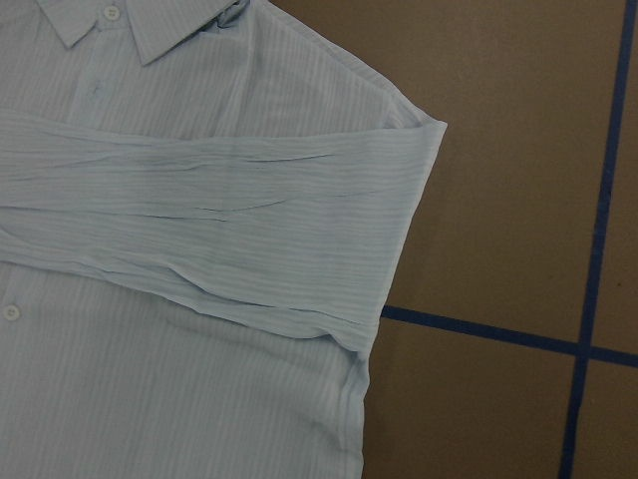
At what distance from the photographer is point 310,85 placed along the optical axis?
381 mm

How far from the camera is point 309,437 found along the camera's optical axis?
34.4cm

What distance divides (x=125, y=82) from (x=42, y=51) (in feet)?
0.249

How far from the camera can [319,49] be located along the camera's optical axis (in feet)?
1.269

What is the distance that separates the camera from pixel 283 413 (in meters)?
0.346

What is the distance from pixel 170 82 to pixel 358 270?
21.9 centimetres

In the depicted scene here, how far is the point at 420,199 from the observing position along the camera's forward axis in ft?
1.220

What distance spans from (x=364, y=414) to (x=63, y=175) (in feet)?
0.992

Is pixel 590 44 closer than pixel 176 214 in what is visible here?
No

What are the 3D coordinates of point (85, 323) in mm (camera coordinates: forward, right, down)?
(353, -180, 66)

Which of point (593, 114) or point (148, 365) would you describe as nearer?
point (148, 365)

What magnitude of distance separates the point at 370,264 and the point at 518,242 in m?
0.122

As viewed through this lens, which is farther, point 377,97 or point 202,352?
point 377,97

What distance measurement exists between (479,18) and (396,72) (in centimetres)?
8.8

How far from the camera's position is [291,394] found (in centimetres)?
34.7

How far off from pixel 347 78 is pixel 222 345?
23.8cm

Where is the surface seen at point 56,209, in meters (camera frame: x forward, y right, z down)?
(0.365, -0.209, -0.023)

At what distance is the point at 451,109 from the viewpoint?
38.2 cm

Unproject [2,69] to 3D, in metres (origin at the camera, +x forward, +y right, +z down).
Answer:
(0.380, -0.264, -0.140)

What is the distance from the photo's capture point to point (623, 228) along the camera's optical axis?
1.215ft

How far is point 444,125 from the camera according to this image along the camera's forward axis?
1.208 feet
